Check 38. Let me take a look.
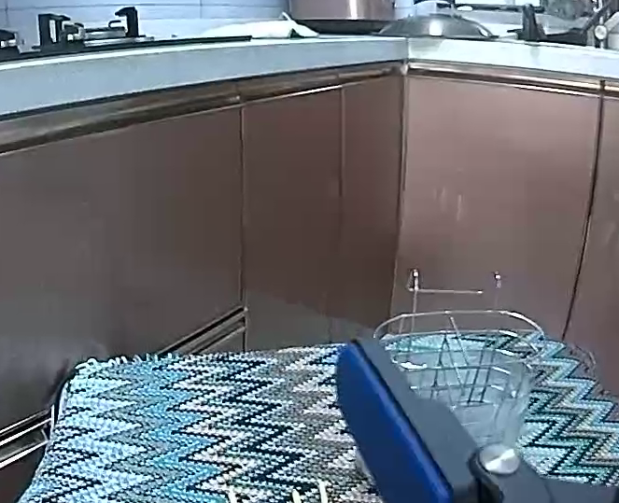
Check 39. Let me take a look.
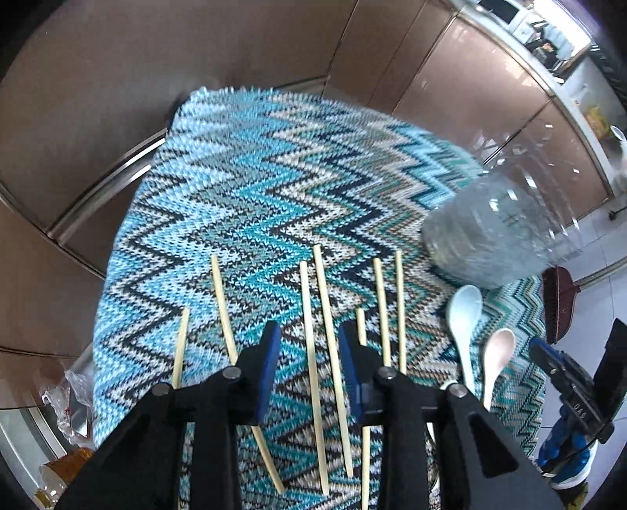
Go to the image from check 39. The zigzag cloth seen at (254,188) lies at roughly 0.198 metres from the camera.
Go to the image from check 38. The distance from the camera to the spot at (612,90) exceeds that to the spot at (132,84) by 0.437 metres.
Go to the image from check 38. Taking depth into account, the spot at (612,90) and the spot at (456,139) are 0.369 metres apart.
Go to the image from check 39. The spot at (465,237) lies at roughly 0.170 metres from the camera.
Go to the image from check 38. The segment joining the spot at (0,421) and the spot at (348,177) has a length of 0.742 metres.
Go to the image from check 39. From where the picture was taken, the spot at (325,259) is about 0.191 metres away.
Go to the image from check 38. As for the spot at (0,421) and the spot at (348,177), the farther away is the spot at (348,177).
